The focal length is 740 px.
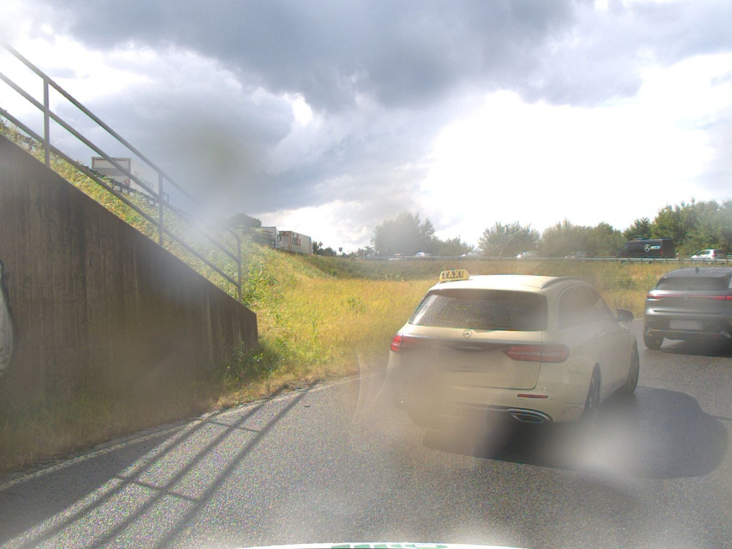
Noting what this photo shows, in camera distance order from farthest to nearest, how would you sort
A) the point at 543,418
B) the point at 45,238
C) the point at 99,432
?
1. the point at 45,238
2. the point at 99,432
3. the point at 543,418

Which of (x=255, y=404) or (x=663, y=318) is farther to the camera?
(x=663, y=318)

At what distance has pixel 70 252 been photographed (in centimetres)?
927

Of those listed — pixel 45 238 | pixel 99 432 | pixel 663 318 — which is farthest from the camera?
pixel 663 318

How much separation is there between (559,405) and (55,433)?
4441mm

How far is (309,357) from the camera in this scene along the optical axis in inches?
513

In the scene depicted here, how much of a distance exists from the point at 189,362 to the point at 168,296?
1043 millimetres

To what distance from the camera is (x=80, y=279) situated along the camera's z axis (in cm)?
941

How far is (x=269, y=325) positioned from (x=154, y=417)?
6237mm

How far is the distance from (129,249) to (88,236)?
0.74m

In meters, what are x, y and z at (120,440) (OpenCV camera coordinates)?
(-2.22, 1.42, 6.63)

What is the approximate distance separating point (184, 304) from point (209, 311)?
1.94 ft

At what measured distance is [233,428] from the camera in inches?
282

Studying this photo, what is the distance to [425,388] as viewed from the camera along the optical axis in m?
6.47

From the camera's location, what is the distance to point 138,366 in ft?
33.7

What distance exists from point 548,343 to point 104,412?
4.58 meters

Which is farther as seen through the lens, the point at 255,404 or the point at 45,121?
the point at 45,121

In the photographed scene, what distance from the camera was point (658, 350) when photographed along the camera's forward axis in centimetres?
1380

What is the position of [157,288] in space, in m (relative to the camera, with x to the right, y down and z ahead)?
(-3.04, 0.20, 10.71)

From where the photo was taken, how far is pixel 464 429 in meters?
6.31

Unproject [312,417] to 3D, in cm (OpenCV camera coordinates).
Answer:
(-56, 143, 777)

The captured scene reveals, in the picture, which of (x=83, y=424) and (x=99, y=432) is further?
(x=83, y=424)

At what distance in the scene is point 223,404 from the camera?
8.35 m
